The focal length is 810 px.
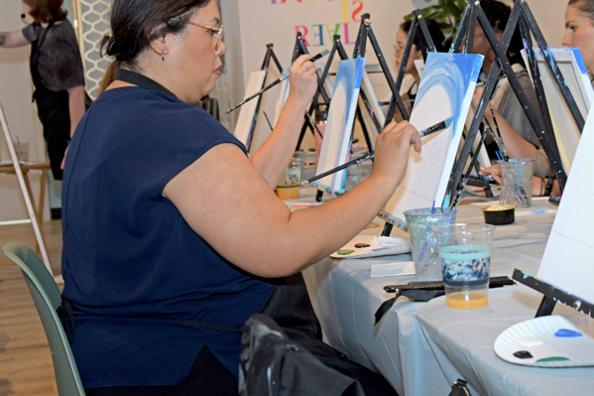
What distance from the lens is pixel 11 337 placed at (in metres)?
3.75

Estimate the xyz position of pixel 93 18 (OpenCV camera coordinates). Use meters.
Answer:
(-1.59, -1.40, 6.29)

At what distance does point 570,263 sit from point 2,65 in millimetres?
6651

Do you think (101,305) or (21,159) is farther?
(21,159)

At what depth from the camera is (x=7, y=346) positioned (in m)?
3.62

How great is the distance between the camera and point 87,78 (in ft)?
21.2

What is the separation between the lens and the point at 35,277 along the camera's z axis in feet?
4.81

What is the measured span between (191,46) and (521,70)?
1856mm

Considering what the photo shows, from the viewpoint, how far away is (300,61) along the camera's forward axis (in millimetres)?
2226

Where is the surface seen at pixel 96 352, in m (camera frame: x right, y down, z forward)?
(-0.34, 0.27, 1.41)

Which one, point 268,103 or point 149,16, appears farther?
point 268,103

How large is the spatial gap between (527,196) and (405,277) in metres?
0.81

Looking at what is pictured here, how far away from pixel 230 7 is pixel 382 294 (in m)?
3.92

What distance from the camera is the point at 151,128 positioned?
131 cm

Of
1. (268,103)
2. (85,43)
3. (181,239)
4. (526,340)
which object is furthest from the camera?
(85,43)

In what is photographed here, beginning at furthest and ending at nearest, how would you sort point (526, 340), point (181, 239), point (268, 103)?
point (268, 103) → point (181, 239) → point (526, 340)

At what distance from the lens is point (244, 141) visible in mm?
3088

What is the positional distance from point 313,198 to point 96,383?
140cm

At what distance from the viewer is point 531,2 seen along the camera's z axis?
14.4 ft

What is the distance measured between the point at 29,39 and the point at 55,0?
27 centimetres

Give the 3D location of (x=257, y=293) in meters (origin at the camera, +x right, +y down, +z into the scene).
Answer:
(-0.07, 0.17, 1.48)

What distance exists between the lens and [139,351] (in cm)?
139
